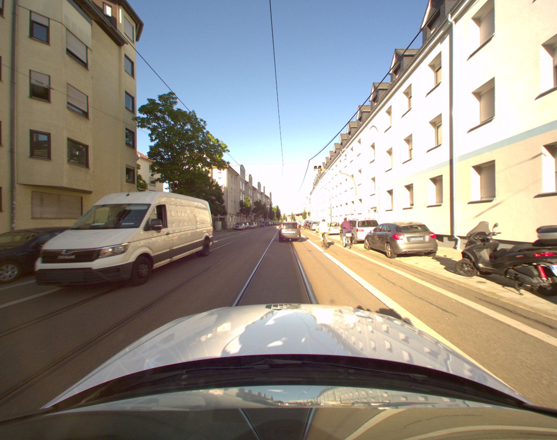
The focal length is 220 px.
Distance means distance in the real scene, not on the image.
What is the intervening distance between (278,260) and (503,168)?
8891mm

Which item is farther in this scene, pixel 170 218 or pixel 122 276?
pixel 170 218

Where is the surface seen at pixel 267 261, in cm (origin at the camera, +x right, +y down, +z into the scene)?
(-42, 157, 832)

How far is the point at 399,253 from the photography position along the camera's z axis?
924 cm

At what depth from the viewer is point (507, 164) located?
784 cm

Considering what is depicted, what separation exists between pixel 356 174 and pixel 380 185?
6358 mm

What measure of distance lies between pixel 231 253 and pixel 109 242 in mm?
5974

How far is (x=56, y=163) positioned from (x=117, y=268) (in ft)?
31.8

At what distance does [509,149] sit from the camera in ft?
25.4

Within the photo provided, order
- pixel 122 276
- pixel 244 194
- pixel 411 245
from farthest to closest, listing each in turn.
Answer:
pixel 244 194
pixel 411 245
pixel 122 276

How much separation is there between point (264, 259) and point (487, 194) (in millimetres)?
9564

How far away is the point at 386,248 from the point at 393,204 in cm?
811

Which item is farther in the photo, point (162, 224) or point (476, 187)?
point (476, 187)

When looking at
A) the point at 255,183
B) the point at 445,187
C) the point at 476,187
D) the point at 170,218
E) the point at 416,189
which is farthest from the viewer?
the point at 255,183

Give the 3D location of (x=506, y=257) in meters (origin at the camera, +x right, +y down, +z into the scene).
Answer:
(4.88, 0.80, 4.68)

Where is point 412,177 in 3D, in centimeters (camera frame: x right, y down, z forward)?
(830, -264, 1366)

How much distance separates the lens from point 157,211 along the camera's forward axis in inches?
250

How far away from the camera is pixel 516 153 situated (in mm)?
7515

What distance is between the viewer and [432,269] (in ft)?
22.0

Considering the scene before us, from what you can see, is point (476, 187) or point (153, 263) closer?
point (153, 263)

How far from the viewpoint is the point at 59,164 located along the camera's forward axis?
422 inches

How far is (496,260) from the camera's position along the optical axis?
5079mm

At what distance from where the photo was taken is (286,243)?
1517cm
